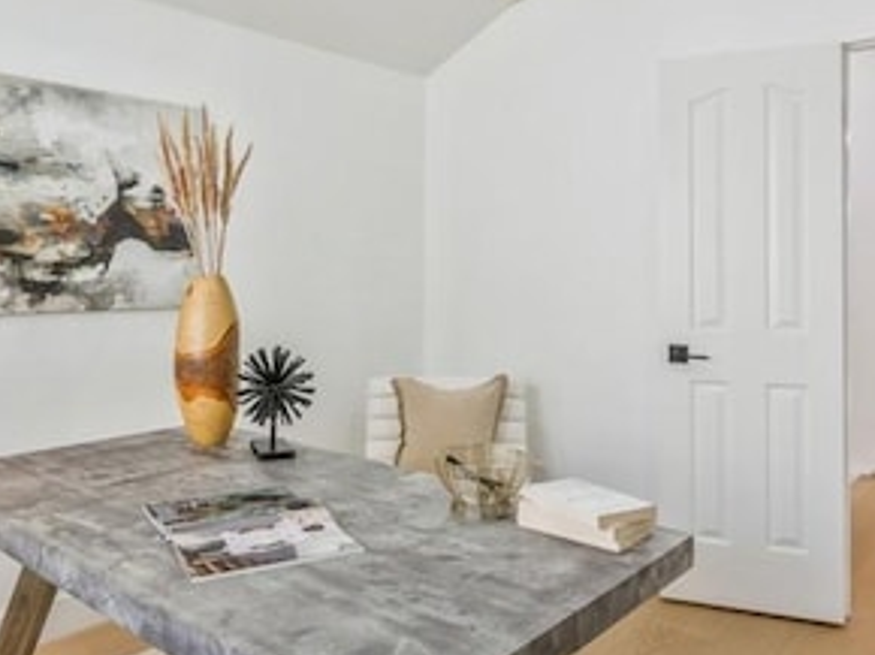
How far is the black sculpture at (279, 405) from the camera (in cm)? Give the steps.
Edge pixels: (276, 345), (276, 460)
Physical span ≈ 30.5 cm
Span in pixels = 460 - 345 = 115 px
Focal length ≈ 820 px
Depth = focal length × physical span / span in pixels = 820 × 30.5 / 115 = 217.5 cm
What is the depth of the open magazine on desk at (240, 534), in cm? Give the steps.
Edge pixels: (146, 510), (358, 549)
Physical span ≈ 37.8 cm
Span in pixels = √((358 - 146)² + (549 - 510)²) = 216 px
Depth = focal length × physical span / span in pixels = 820 × 37.8 / 216 = 143.5 cm
